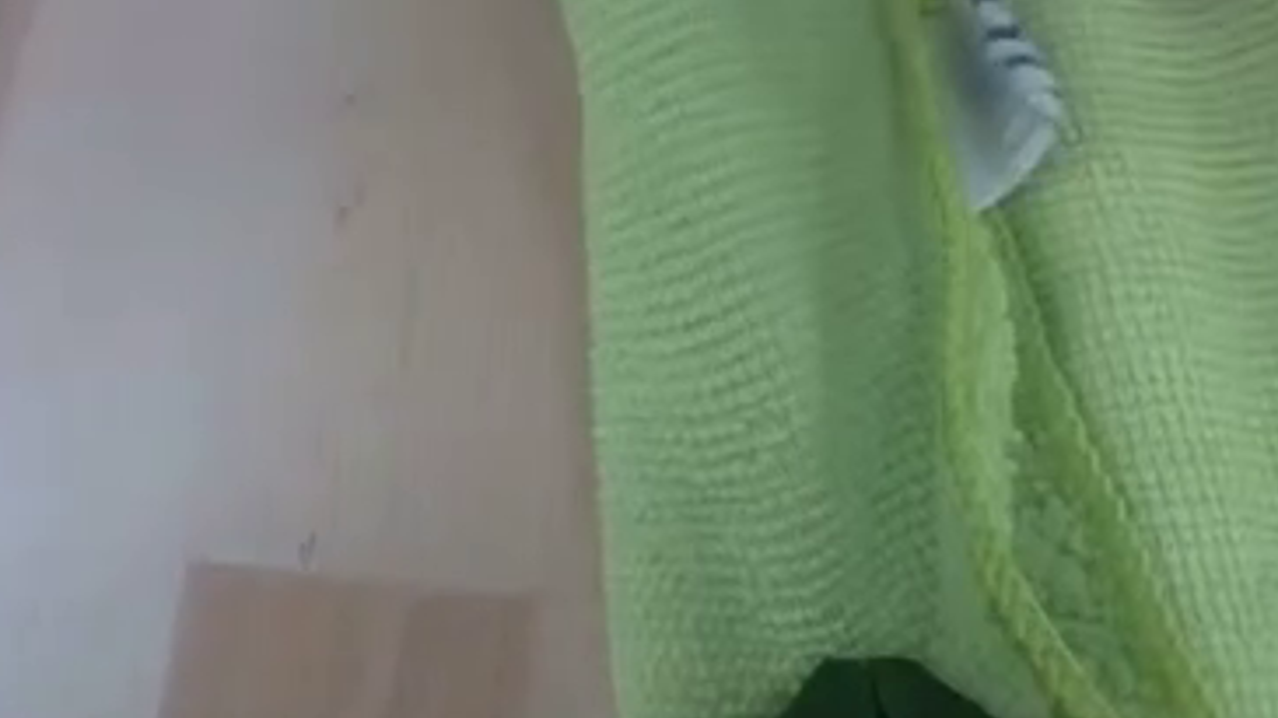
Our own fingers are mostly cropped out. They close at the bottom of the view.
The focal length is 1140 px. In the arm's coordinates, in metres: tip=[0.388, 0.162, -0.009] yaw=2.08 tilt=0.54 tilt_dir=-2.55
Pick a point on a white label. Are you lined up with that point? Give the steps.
White label: pixel (996, 82)
Going straight down, the gripper lands at: (861, 703)
Offset right in the picture ≈ 0.013 m
Offset up in the picture ≈ 0.060 m
Picture right, in the arm's axes = (cos(yaw), sin(yaw)) = (cos(2.08), sin(2.08)) = (-0.487, 0.873)
Picture up, in the arm's axes = (-sin(yaw), cos(yaw)) = (-0.873, -0.487)
Move = offset right × picture right + offset up × picture up = 0.013 × (-0.487, 0.873) + 0.060 × (-0.873, -0.487) = (-0.059, -0.018) m
Goal = tip + move = (0.388, 0.162) + (-0.059, -0.018) = (0.329, 0.144) m
Distance to move = √((-0.059)² + (-0.018)²) = 0.062 m
Lined up (within 0.02 m)? 0.062 ≥ 0.02, so no
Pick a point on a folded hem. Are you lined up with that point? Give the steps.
Folded hem: pixel (1045, 660)
Going straight down, the gripper lands at: (861, 703)
Offset right in the picture ≈ 0.016 m
Offset up in the picture ≈ 0.004 m
Picture right, in the arm's axes = (cos(yaw), sin(yaw)) = (cos(2.08), sin(2.08)) = (-0.487, 0.873)
Picture up, in the arm's axes = (-sin(yaw), cos(yaw)) = (-0.873, -0.487)
Move = offset right × picture right + offset up × picture up = 0.016 × (-0.487, 0.873) + 0.004 × (-0.873, -0.487) = (-0.011, 0.012) m
Goal = tip + move = (0.388, 0.162) + (-0.011, 0.012) = (0.377, 0.174) m
Distance to move = √((-0.011)² + 0.012²) = 0.016 m
Lined up (within 0.02 m)? 0.016 < 0.02, so yes
